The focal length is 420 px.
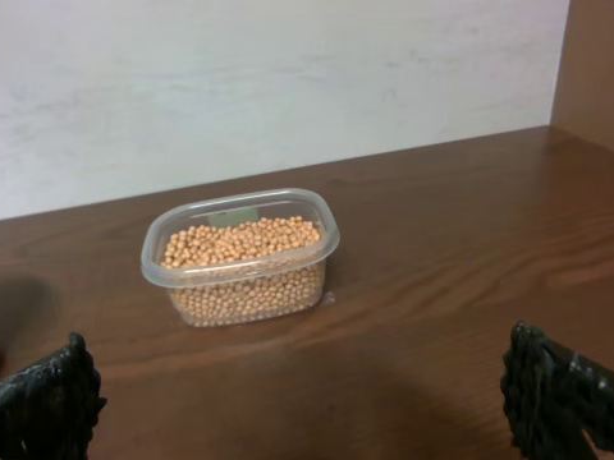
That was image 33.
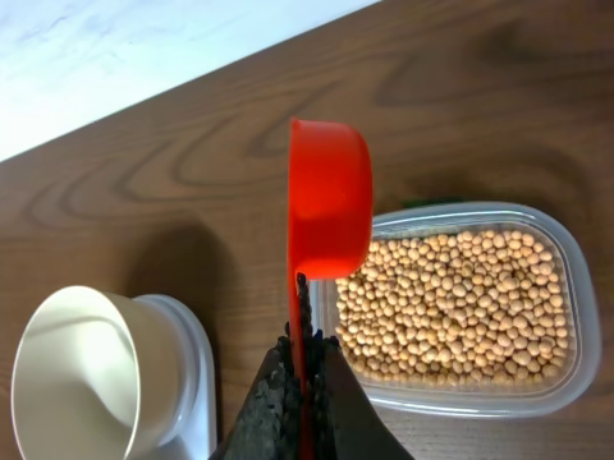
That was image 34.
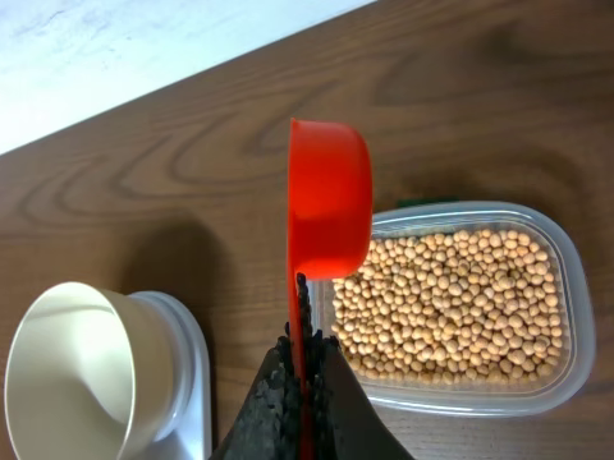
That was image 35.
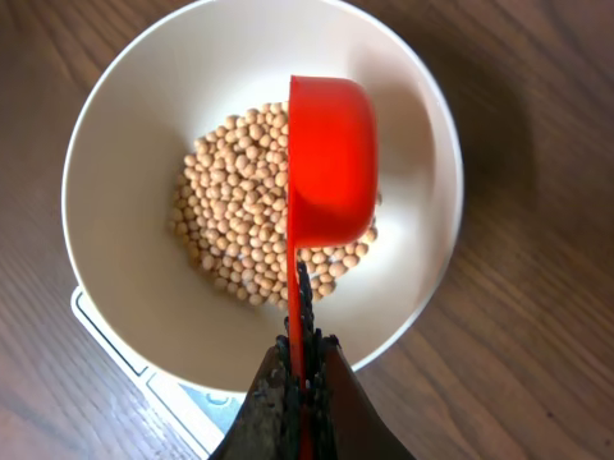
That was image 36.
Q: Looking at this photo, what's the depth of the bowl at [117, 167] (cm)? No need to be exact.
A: 20
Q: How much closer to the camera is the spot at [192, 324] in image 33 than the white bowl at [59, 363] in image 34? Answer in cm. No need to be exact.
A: 6
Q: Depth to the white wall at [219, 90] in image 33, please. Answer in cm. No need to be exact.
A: 55
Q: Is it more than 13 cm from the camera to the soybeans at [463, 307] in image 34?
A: Yes.
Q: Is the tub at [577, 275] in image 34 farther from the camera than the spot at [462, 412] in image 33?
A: No.
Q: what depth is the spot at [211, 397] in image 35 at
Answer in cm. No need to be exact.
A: 39
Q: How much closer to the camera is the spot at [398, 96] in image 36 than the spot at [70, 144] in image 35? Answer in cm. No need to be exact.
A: 37
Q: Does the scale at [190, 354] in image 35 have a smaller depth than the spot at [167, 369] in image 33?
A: No.
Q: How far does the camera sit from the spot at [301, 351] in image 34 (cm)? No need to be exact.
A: 9
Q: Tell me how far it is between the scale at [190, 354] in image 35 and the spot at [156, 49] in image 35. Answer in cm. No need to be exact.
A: 30
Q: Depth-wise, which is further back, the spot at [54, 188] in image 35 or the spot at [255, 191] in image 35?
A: spot at [54, 188] in image 35
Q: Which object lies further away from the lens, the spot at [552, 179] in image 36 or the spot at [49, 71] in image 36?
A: spot at [49, 71] in image 36
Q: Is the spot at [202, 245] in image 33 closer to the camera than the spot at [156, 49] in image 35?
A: Yes.
